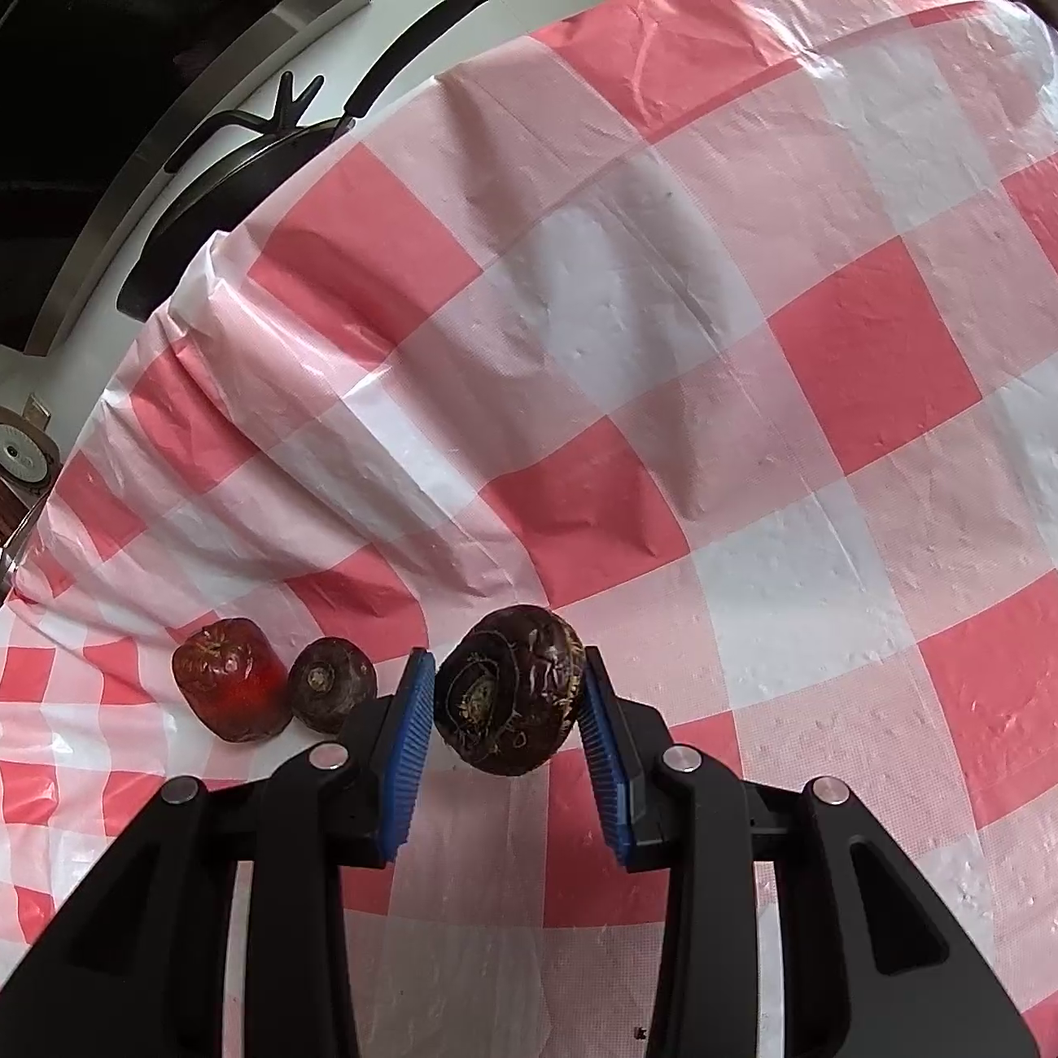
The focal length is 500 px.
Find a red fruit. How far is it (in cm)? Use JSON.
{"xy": [232, 680], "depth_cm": 19.6}
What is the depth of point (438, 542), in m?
0.183
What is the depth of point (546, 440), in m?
0.153
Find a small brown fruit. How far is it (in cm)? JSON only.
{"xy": [334, 684], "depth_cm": 19.2}
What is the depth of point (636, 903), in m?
0.099
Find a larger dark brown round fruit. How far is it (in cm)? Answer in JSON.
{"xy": [513, 701], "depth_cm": 10.3}
